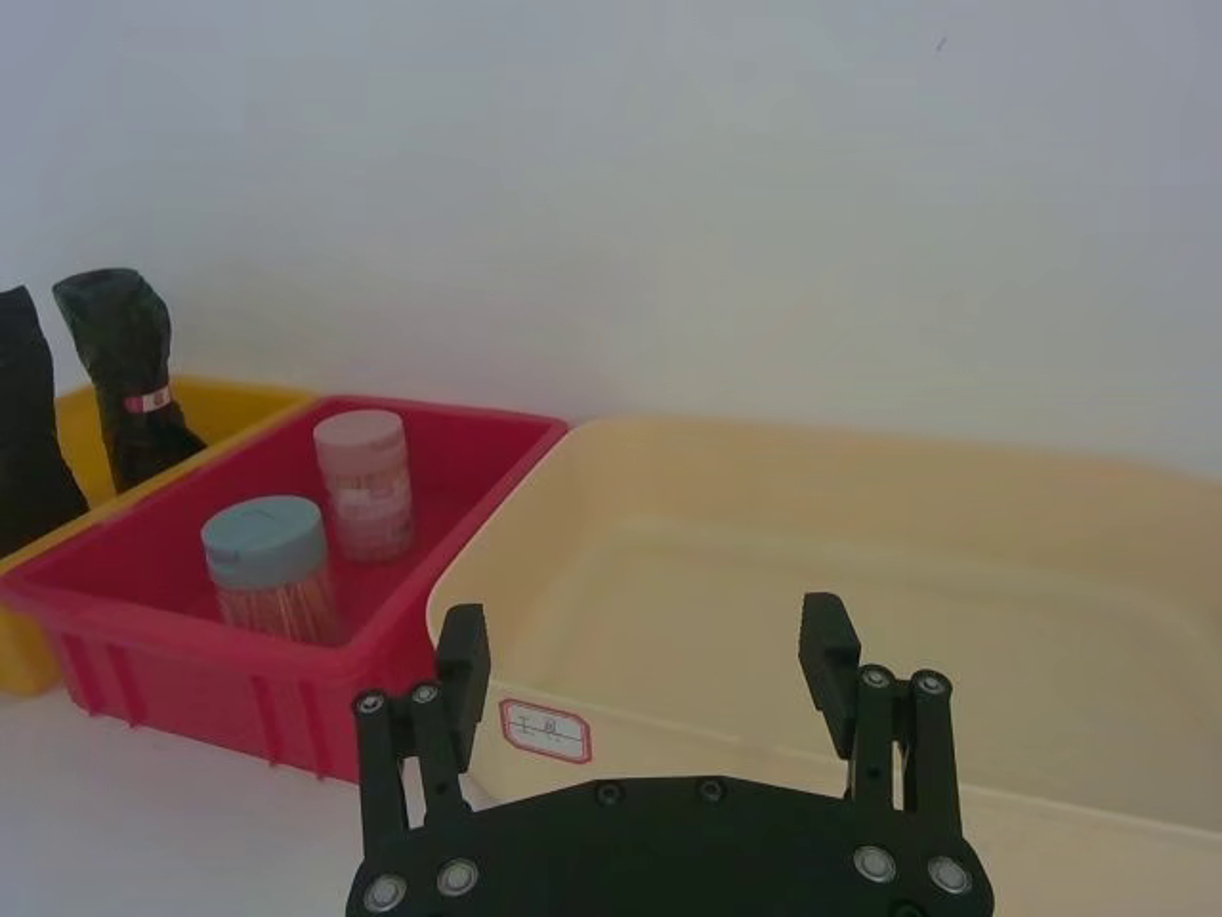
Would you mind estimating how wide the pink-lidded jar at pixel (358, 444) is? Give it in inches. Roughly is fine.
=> 2 in
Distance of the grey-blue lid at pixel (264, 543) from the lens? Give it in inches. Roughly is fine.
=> 12 in
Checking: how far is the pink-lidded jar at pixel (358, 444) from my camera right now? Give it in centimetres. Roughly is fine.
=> 41 cm
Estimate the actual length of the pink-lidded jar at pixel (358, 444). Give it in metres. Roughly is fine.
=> 0.09 m
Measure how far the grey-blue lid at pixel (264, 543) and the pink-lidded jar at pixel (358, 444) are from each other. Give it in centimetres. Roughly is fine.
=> 11 cm
